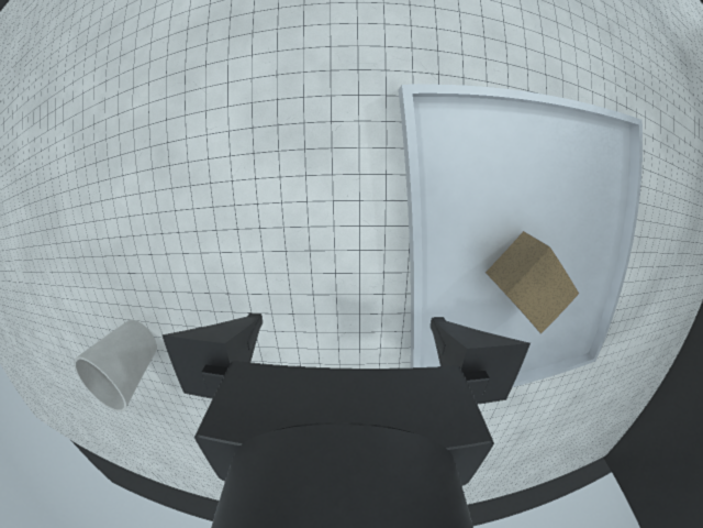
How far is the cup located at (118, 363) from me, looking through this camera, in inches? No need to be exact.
Close to 8 inches.

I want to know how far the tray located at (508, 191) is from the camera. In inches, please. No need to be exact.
Approximately 8 inches.

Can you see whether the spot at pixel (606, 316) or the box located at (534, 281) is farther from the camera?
Probably the spot at pixel (606, 316).

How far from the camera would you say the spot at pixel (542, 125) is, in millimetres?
Roughly 180 millimetres from the viewpoint.

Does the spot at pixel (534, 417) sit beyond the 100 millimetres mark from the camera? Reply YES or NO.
YES.

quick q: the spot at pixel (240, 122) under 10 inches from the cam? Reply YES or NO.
YES.

